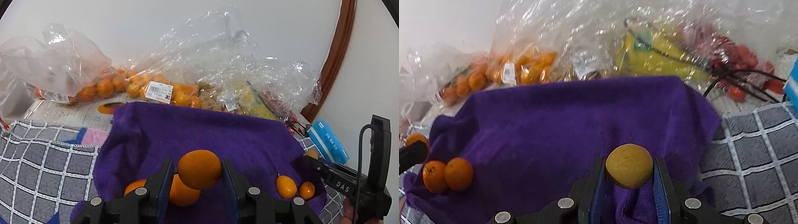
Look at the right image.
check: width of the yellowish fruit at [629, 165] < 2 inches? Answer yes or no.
yes
